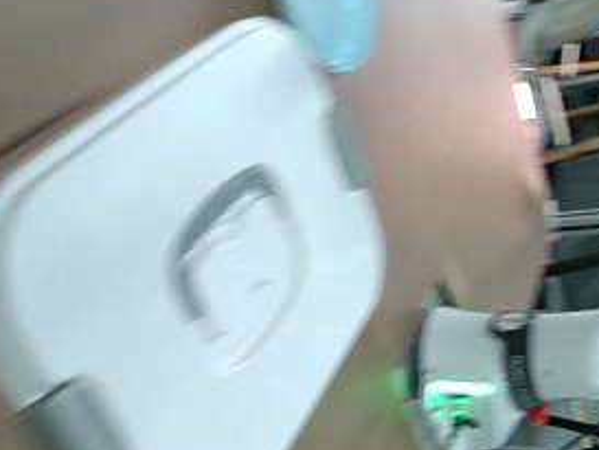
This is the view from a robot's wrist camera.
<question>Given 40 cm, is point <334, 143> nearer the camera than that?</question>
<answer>no</answer>
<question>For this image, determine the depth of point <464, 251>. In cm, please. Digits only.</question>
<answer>129.8</answer>
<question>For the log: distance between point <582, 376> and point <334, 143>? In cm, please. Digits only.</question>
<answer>56.5</answer>
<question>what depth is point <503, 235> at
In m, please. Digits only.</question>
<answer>1.479</answer>
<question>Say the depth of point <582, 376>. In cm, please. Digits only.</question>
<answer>103.1</answer>
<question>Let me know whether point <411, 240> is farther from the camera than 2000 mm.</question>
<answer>no</answer>
